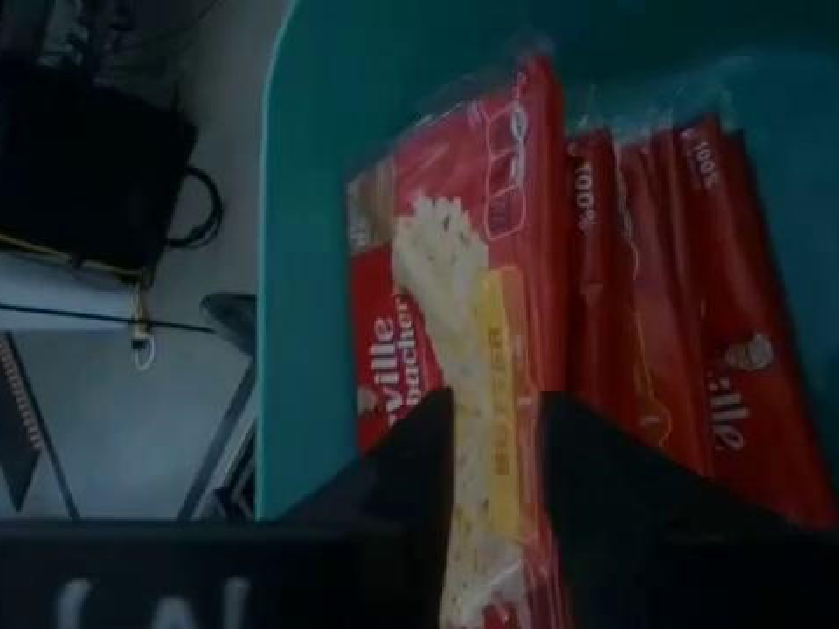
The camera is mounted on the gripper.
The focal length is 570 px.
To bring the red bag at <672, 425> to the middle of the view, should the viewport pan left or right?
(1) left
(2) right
2
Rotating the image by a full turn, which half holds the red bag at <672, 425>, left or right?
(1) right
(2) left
1
